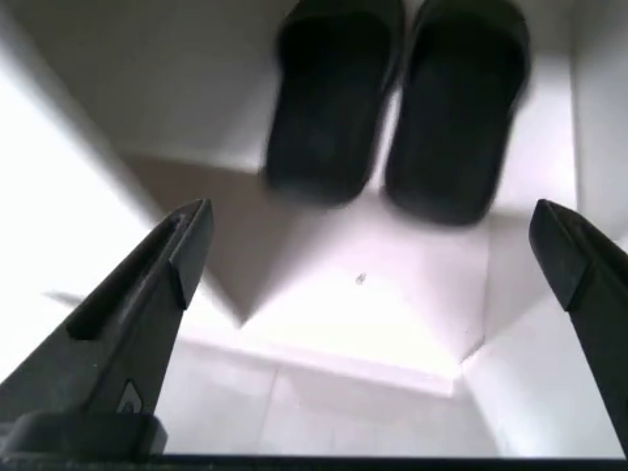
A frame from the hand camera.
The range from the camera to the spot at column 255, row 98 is 30 cm.
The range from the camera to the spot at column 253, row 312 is 44 cm.
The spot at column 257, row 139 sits 29 cm from the camera.
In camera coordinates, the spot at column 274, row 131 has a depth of 29 cm.
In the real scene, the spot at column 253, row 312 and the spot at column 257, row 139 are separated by 21 cm, point to point.
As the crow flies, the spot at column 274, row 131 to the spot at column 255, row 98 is 3 cm.
